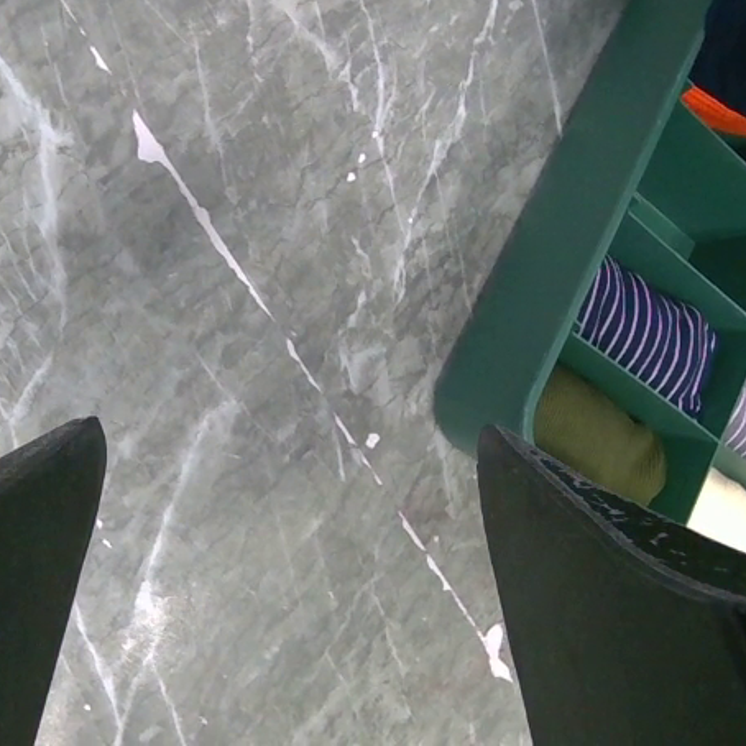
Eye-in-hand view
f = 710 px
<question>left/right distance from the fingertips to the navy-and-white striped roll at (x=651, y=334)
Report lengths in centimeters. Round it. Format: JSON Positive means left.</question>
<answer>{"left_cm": -16}</answer>
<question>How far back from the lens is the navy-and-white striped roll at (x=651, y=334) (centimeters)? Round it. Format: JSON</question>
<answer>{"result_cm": 32}</answer>
